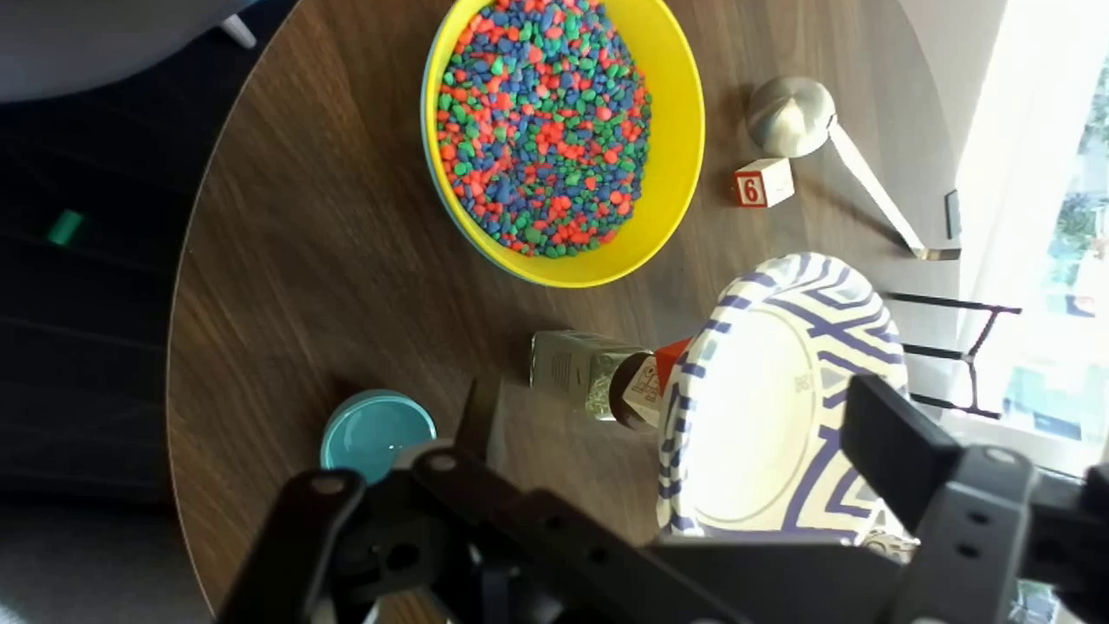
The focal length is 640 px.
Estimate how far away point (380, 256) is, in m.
0.364
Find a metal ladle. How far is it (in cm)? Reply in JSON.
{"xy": [791, 117], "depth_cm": 45.2}
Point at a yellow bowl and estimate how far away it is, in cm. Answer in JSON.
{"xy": [676, 130], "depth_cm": 37.7}
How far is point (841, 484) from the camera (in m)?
0.302
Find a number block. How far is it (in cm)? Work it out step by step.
Position in the image: (765, 183)
Edge pixels: (736, 188), (792, 178)
Span in the image = √((792 - 736)² + (188 - 178)²) = 57 px
Physical span ≈ 4.2 cm
Distance = focal length × physical span / span in the image = 640 × 4.2 / 57 = 47.2 cm
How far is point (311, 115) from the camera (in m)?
0.334
